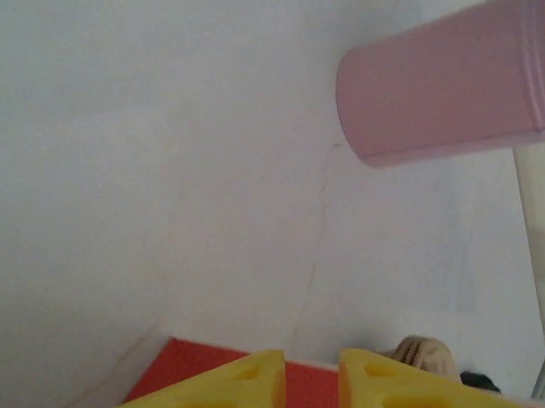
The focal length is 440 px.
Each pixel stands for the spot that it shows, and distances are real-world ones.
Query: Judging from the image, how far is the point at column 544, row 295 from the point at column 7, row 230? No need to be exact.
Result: 82cm
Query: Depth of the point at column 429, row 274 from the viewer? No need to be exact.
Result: 43cm
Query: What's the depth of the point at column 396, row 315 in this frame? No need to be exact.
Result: 38cm
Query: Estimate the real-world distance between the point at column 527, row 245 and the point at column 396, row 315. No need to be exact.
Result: 44cm
